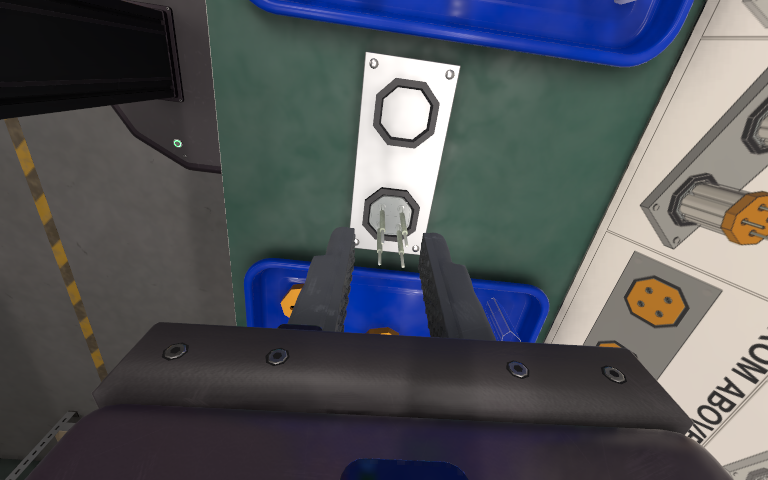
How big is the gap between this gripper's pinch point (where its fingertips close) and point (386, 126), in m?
0.132

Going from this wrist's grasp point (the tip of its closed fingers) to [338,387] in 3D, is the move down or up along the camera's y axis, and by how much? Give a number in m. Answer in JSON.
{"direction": "down", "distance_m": 0.024}

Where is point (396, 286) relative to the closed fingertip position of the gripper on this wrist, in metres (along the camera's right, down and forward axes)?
(0.011, 0.043, 0.172)

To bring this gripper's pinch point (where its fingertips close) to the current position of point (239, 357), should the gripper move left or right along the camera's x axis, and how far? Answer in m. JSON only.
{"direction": "left", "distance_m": 0.031}

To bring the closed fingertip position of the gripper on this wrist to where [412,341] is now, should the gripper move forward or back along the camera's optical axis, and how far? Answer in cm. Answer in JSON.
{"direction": "back", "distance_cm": 8.9}

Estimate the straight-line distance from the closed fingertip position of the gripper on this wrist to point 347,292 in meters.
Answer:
0.042

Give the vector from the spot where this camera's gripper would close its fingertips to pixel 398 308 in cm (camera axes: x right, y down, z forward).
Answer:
(1.4, 6.8, 18.4)

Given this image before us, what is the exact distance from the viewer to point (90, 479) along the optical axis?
0.150ft

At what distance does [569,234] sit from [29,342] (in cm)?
207.4

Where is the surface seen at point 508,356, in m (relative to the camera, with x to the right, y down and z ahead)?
(0.027, 0.026, 0.073)

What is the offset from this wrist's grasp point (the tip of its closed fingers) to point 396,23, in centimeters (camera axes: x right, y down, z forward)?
(0.7, -14.6, 5.4)

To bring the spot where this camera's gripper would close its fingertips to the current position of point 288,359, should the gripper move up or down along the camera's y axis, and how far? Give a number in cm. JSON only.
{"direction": "down", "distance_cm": 2.1}

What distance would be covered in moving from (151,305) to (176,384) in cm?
158.0

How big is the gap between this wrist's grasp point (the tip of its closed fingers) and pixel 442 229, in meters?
0.156

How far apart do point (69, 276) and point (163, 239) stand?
435 millimetres

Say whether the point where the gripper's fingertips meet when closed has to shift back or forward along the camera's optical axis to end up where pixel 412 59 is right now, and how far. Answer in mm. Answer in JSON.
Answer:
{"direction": "forward", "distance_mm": 74}

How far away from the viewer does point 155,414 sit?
2.16 inches

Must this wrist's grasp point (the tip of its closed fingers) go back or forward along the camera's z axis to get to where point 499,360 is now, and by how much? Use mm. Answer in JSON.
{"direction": "back", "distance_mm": 92}

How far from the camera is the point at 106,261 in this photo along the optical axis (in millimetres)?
1241

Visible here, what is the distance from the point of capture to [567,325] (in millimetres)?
343
